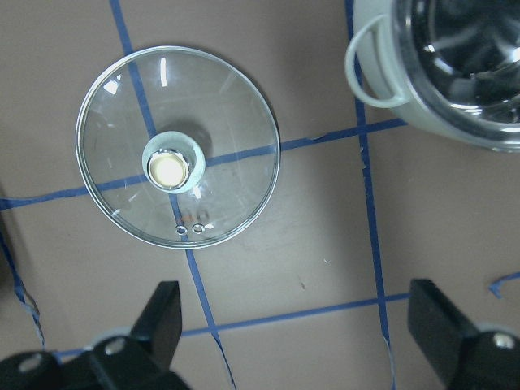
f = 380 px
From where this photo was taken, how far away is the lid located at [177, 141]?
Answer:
398 mm
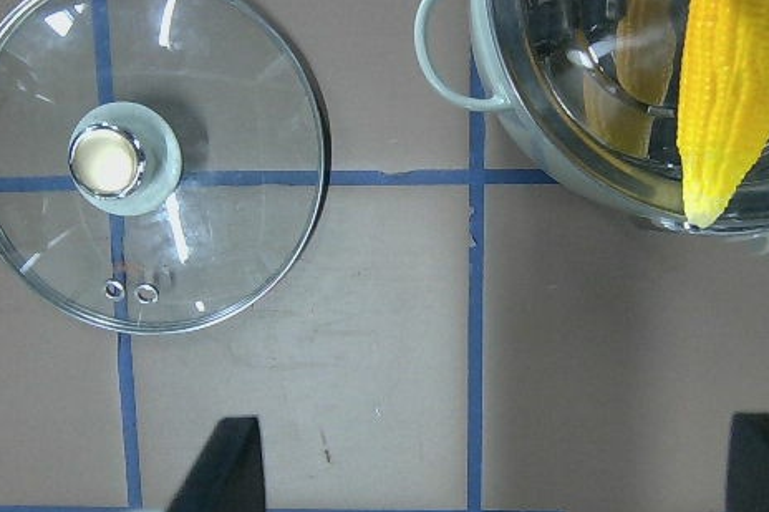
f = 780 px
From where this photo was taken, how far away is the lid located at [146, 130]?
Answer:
459 mm
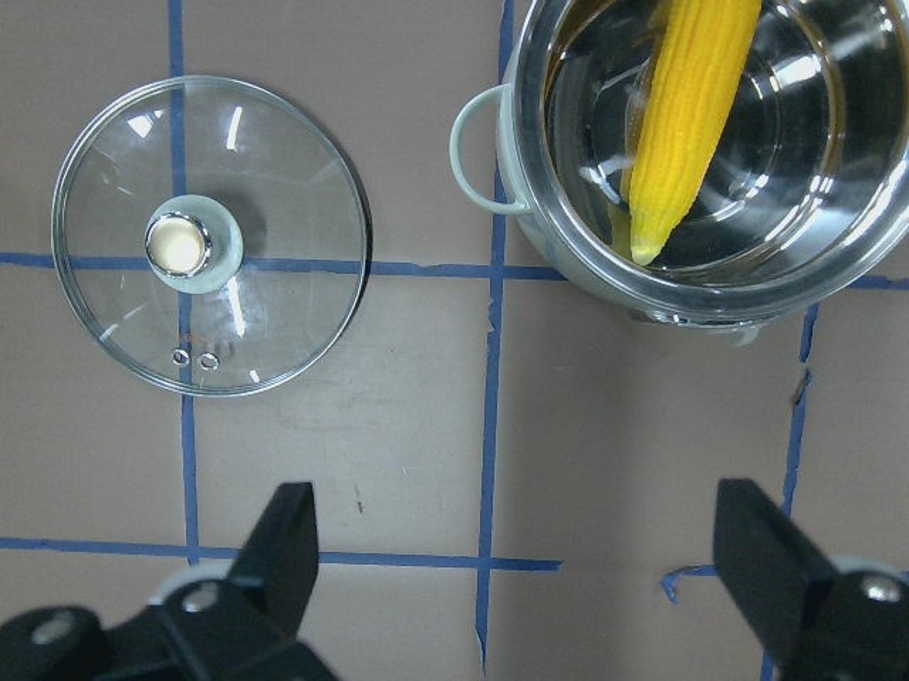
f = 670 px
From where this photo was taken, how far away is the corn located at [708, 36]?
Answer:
390 mm
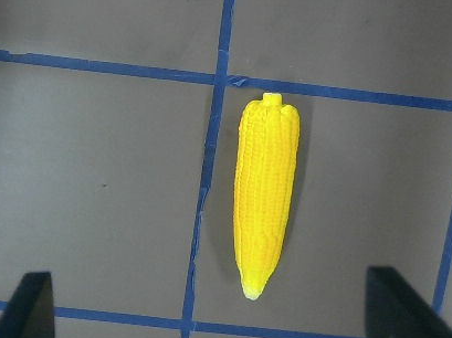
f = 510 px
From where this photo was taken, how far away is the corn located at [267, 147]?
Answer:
418 mm
